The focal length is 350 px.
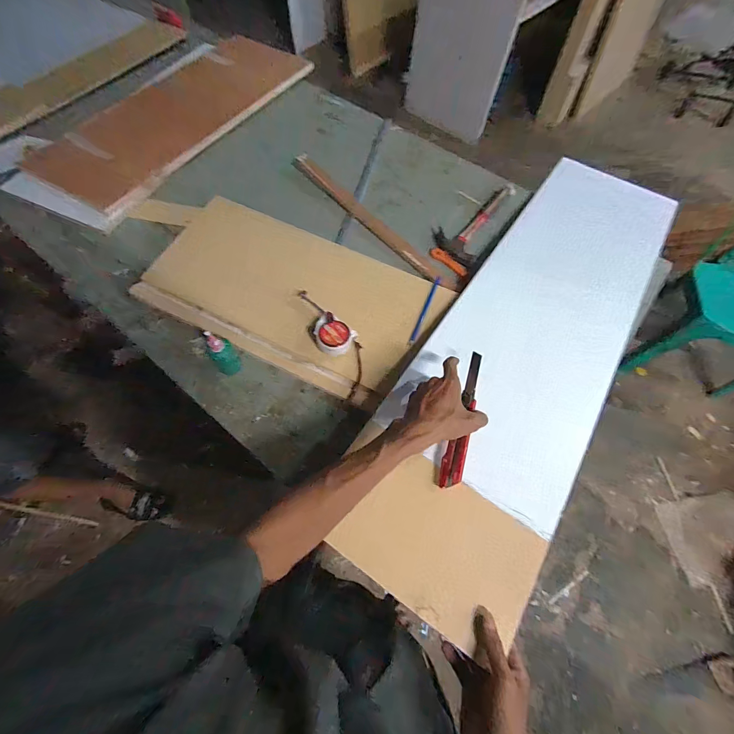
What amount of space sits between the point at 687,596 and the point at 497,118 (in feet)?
8.049

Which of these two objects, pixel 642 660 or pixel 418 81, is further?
pixel 418 81

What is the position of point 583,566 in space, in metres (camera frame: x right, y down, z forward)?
(0.723, 0.669, 1.171)

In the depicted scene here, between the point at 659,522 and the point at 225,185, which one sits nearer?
the point at 225,185

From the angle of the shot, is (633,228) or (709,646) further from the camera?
(709,646)

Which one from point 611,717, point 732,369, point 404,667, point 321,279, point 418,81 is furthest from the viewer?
point 418,81

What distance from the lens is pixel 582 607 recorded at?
1.136m

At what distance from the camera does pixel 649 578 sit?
115.6cm

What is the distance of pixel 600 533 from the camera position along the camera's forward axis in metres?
1.253

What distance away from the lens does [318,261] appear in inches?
28.89

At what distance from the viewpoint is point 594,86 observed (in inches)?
80.09

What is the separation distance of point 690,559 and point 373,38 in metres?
2.898

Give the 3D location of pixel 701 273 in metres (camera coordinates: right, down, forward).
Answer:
(1.224, -0.341, 1.282)

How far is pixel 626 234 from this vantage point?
751 mm

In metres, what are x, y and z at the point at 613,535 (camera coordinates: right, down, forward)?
(0.861, 0.589, 1.221)

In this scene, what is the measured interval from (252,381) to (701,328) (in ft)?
5.482

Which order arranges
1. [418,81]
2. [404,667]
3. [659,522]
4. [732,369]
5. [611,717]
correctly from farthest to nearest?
1. [418,81]
2. [732,369]
3. [659,522]
4. [611,717]
5. [404,667]

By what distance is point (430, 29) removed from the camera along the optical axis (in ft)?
6.120

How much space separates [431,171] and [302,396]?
2.233ft

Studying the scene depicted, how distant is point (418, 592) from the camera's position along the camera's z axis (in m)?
0.445

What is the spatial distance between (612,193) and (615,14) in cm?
183.9

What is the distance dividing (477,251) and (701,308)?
1128mm

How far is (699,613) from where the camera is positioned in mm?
1098
